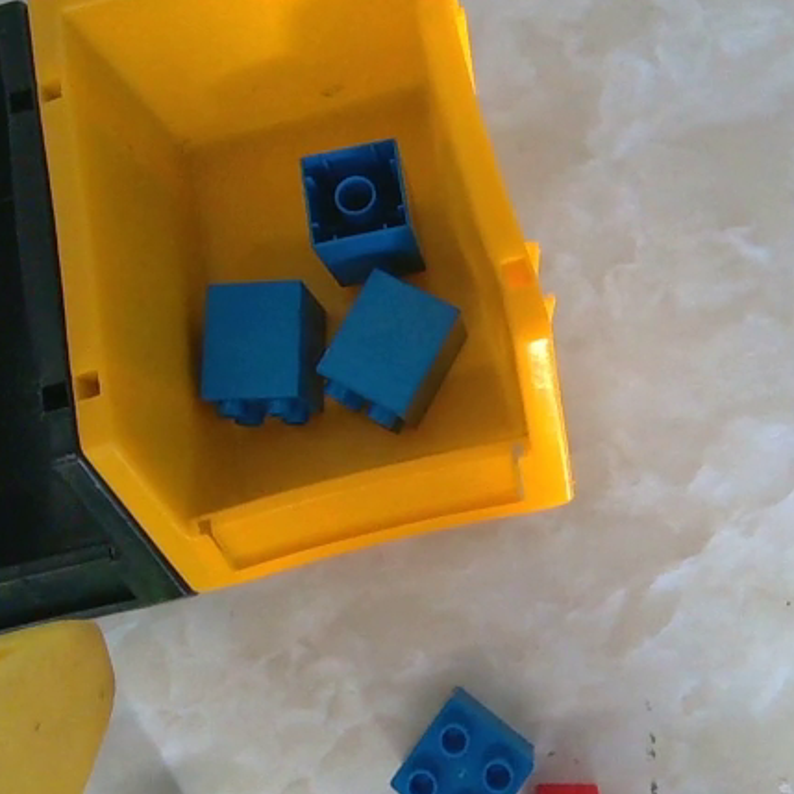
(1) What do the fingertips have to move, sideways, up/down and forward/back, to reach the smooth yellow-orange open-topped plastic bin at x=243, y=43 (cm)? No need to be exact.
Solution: left 7, up 7, forward 19
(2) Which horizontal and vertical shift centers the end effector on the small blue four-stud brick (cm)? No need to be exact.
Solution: left 0, down 12
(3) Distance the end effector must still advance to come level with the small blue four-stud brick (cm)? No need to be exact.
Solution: 7
